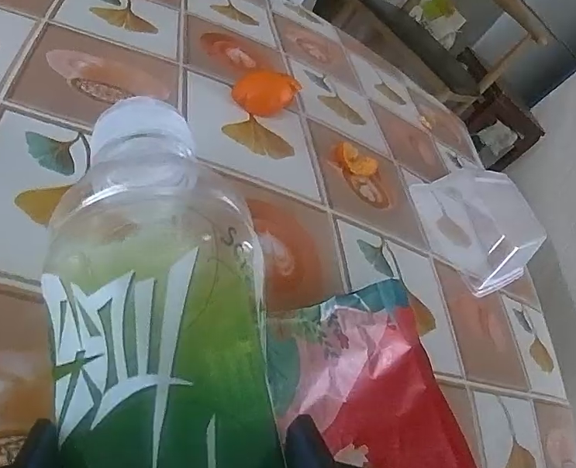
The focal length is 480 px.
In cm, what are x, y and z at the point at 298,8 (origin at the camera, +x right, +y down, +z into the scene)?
(2.5, -27.4, 53.7)

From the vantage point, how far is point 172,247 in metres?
0.108

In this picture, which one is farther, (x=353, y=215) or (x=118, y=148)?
(x=353, y=215)

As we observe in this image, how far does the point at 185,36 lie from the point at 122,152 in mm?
247

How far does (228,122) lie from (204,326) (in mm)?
211

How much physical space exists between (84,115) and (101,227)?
0.143m

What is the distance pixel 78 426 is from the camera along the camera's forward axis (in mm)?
85

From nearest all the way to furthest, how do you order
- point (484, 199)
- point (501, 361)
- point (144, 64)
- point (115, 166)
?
point (115, 166)
point (144, 64)
point (501, 361)
point (484, 199)

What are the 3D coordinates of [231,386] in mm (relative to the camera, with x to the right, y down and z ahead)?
(-11, 32, 97)

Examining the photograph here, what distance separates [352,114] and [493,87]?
4.217ft

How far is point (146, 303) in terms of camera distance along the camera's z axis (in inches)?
3.91

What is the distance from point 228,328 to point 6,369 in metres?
0.083

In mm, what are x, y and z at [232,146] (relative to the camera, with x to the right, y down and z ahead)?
(-31, -52, 278)

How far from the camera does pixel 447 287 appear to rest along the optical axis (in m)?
0.332

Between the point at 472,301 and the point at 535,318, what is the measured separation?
125mm

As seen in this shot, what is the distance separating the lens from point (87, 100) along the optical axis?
0.233 metres

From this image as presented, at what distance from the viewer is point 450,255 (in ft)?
1.196

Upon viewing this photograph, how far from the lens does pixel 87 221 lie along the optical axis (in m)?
0.109

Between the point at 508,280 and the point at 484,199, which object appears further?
the point at 508,280

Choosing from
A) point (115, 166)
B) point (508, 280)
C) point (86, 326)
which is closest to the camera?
point (86, 326)

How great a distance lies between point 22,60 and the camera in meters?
0.223

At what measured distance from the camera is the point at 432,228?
0.373 meters

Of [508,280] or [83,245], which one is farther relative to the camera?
[508,280]
